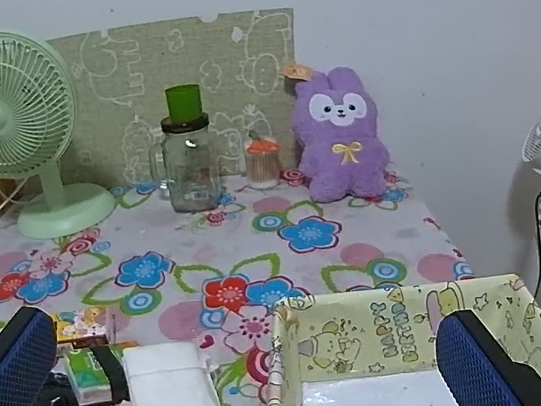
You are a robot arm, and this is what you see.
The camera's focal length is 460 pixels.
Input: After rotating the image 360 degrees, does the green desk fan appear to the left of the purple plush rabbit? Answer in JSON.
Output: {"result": "yes"}
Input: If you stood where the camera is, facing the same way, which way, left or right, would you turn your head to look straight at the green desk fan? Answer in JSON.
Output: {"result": "left"}
